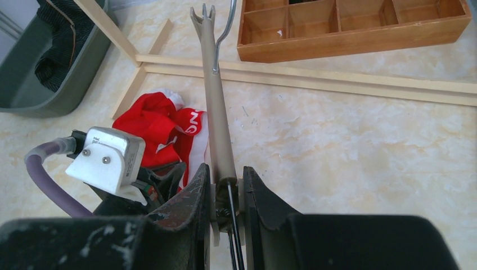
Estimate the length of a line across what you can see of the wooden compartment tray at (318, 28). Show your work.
Actual size: about 34.7 cm
Opposite edges: (239, 31), (462, 31)
Apparent size = 462 - 239 = 223 px
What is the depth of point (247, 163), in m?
0.385
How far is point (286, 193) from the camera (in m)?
0.351
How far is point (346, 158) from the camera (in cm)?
34.9
